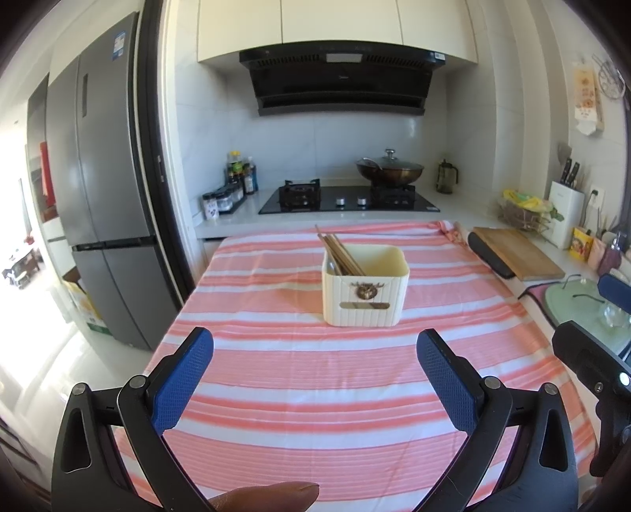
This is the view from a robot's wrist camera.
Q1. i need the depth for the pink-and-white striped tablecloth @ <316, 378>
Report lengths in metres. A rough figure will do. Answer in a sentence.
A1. The z-distance from the camera to the pink-and-white striped tablecloth @ <316, 378> is 0.37 m.

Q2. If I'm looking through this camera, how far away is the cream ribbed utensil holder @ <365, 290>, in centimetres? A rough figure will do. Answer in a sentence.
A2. From the viewpoint of this photo, the cream ribbed utensil holder @ <365, 290> is 42 cm away.

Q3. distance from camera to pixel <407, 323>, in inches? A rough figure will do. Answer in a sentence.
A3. From the viewpoint of this photo, pixel <407, 323> is 18 in away.

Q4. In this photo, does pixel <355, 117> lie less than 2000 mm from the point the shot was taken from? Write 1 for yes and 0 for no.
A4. 1

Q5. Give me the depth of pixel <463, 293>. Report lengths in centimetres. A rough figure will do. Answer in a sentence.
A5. The range from the camera to pixel <463, 293> is 53 cm.

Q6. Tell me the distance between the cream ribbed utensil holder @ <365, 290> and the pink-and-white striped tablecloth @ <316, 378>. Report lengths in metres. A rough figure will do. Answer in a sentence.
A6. A string stretched from the cream ribbed utensil holder @ <365, 290> to the pink-and-white striped tablecloth @ <316, 378> would measure 0.18 m.

